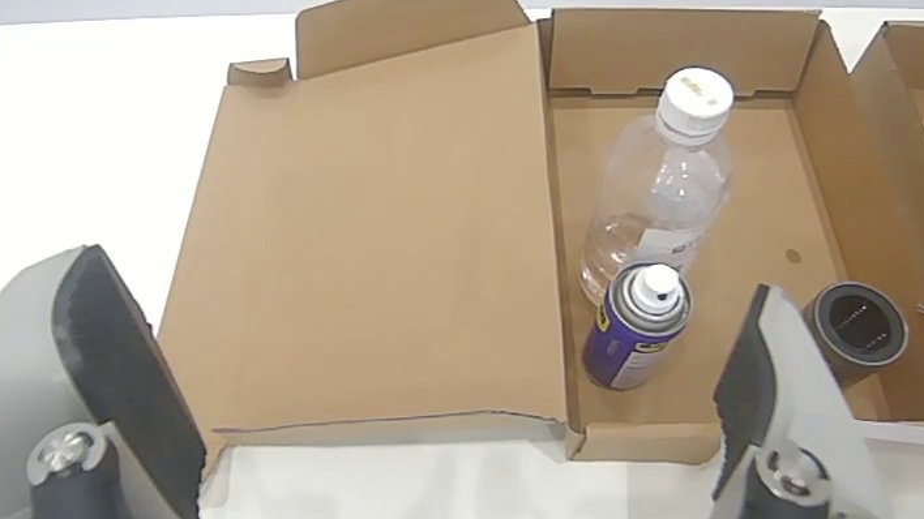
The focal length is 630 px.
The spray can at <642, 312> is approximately 3.9 centimetres in width.
